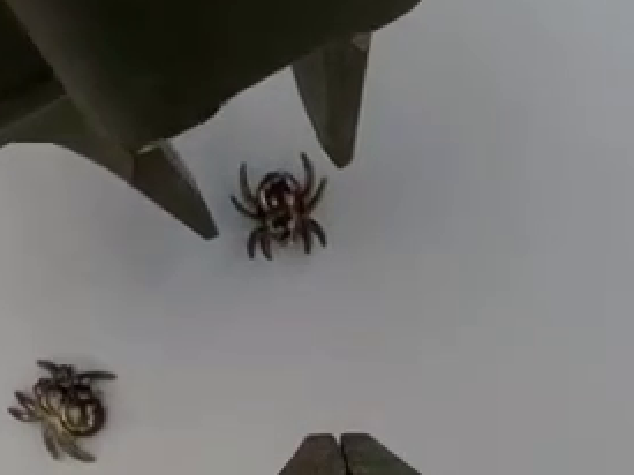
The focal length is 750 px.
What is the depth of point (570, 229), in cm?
20.7
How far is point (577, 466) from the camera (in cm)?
19.2
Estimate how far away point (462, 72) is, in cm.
22.2
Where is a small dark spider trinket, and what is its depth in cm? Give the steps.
Pixel: (65, 404)
Endpoints: (16, 401), (104, 420)
Size in pixels = √((104 − 16)² + (420 − 401)²) = 90 px
Physical size ≈ 2.7 cm
Distance from the camera = focal length × physical size / size in pixels = 750 × 2.7 / 90 = 22.5 cm
